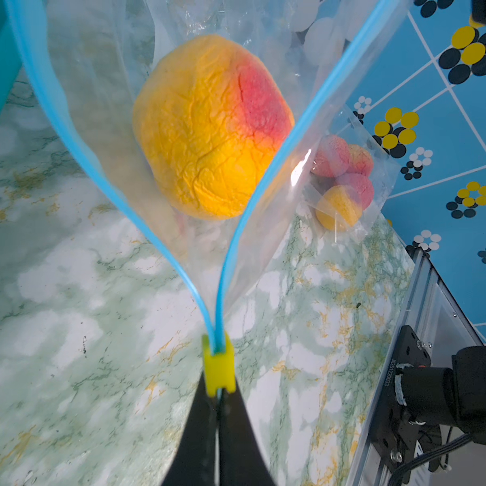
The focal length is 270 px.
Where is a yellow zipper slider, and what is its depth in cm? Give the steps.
Location: (217, 366)
Endpoints: (204, 366), (234, 364)
Apparent size = sqrt((234 - 204)^2 + (366 - 364)^2) = 30 px
True size: about 1.0 cm
Depth = focal length * true size / apparent size = 270 * 1.0 / 30 = 9.0 cm
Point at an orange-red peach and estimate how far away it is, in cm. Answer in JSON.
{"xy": [211, 126], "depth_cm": 11.9}
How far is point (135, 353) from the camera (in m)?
0.23
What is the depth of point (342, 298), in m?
0.40
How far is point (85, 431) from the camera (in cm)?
19.6
